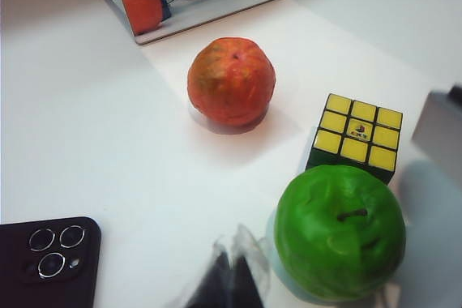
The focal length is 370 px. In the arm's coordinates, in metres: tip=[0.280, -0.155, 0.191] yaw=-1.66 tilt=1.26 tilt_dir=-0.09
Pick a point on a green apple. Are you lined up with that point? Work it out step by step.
Green apple: pixel (340, 241)
Where the gripper would land if lowered vertically: below the image
Error right in the image ≈ 0.050 m
Error up in the image ≈ 0.053 m
Image right, in the arm's axes = (cos(yaw), sin(yaw)) = (cos(-1.66), sin(-1.66)) = (-0.089, -0.996)
Image up, in the arm's axes = (-sin(yaw), cos(yaw)) = (0.996, -0.089)
Move = error right · image right + error up · image up = 0.050 · (-0.089, -0.996) + 0.053 · (0.996, -0.089) = (0.048, -0.055) m
Goal = tip + move = (0.280, -0.155) + (0.048, -0.055) = (0.328, -0.210) m
Length of the move = √(0.048² + (-0.055)²) = 0.073 m
Lined up (within 0.02 m)? 0.073 ≥ 0.02, so no
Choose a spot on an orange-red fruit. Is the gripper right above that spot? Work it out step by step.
Orange-red fruit: pixel (231, 80)
Where the gripper would land if lowered vertically: below the image
Error right in the image ≈ -0.019 m
Error up in the image ≈ 0.179 m
Image right, in the arm's axes = (cos(yaw), sin(yaw)) = (cos(-1.66), sin(-1.66)) = (-0.089, -0.996)
Image up, in the arm's axes = (-sin(yaw), cos(yaw)) = (0.996, -0.089)
Move = error right · image right + error up · image up = -0.019 · (-0.089, -0.996) + 0.179 · (0.996, -0.089) = (0.180, 0.003) m
Goal = tip + move = (0.280, -0.155) + (0.180, 0.003) = (0.460, -0.152) m
Length of the move = √(0.180² + 0.003²) = 0.180 m
Lined up (within 0.02 m)? 0.180 ≥ 0.02, so no
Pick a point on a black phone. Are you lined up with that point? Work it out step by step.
Black phone: pixel (40, 263)
Where the gripper would land if lowered vertically: below the image
Error right in the image ≈ -0.135 m
Error up in the image ≈ 0.057 m
Image right, in the arm's axes = (cos(yaw), sin(yaw)) = (cos(-1.66), sin(-1.66)) = (-0.089, -0.996)
Image up, in the arm's axes = (-sin(yaw), cos(yaw)) = (0.996, -0.089)
Move = error right · image right + error up · image up = -0.135 · (-0.089, -0.996) + 0.057 · (0.996, -0.089) = (0.069, 0.129) m
Goal = tip + move = (0.280, -0.155) + (0.069, 0.129) = (0.349, -0.026) m
Length of the move = √(0.069² + 0.129²) = 0.146 m
Lined up (within 0.02 m)? 0.146 ≥ 0.02, so no
